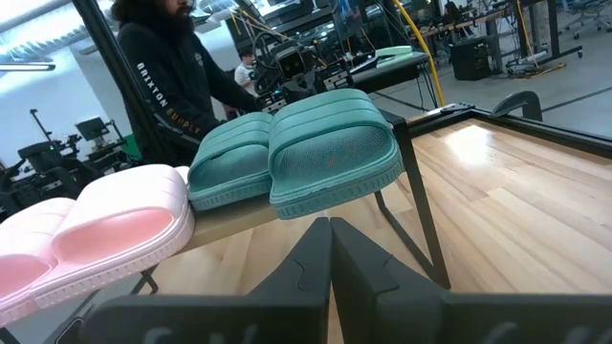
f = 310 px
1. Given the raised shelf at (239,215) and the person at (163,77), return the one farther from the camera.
person
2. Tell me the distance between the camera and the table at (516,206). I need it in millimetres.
386
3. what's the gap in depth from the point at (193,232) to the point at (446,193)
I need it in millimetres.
199
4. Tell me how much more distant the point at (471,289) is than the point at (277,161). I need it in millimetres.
50
